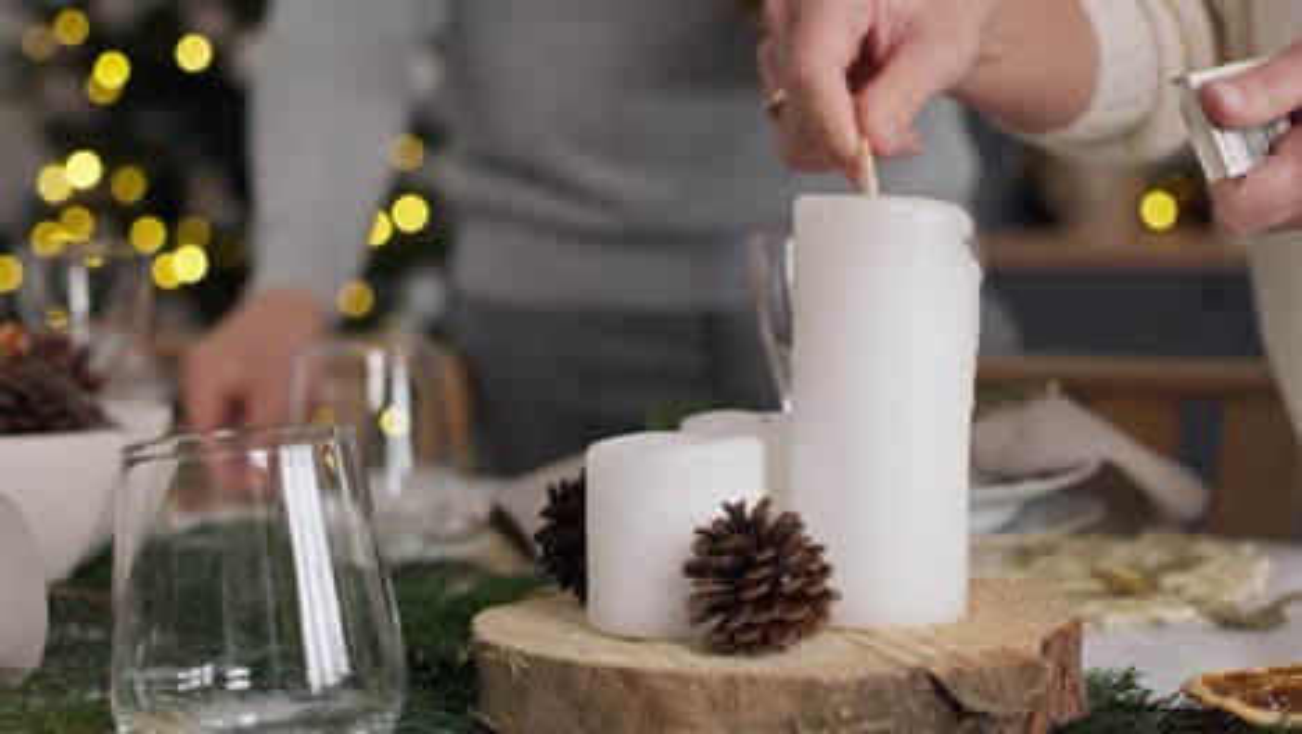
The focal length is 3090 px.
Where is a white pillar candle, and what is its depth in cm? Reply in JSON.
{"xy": [886, 401], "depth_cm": 121.7}
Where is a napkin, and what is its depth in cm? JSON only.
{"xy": [1078, 446], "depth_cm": 162.5}
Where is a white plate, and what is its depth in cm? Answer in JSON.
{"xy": [1016, 496], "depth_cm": 159.8}
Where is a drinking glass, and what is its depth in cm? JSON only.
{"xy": [399, 437], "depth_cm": 165.2}
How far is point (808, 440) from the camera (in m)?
1.227
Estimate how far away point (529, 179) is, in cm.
235.2
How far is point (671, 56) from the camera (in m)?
2.250
